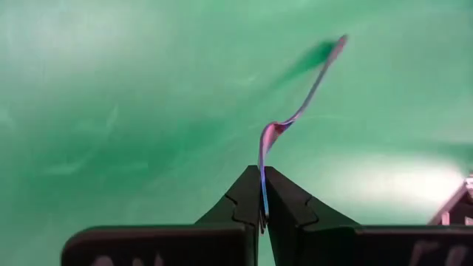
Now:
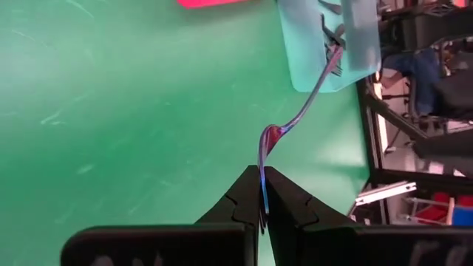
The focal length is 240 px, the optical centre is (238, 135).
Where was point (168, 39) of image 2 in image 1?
out of view
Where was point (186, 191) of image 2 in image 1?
[274, 25]
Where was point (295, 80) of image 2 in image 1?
out of view
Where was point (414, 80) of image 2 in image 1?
out of view
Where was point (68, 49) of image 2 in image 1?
out of view
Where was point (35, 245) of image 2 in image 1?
out of view
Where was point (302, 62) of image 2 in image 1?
out of view
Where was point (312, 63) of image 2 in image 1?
out of view
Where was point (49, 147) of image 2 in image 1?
out of view
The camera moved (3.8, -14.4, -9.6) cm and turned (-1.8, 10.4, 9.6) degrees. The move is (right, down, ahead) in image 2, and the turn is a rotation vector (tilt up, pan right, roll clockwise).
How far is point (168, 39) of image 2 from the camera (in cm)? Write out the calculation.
In image 1: out of view, so can't triangulate
Estimated depth ≈ 24.5 cm
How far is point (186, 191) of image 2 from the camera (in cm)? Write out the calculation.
In image 1: (274, 25)
Lens distortion: small
Without the rotation = (274, 25) rotated by (1.8, -10.4, -9.6) degrees = (211, 15)
Disparity in y = 15 - 191 = -176 px
Pixels from centre = 15 - 135 = -120 px
Depth = (focal length × move down - pixels from centre × move ahead) / disparity = (240 × (-14.4) - (-120) × (-9.6)) / (-176) = (-3456 - 1152) / (-176) = -4608 / (-176) = 26.2 cm
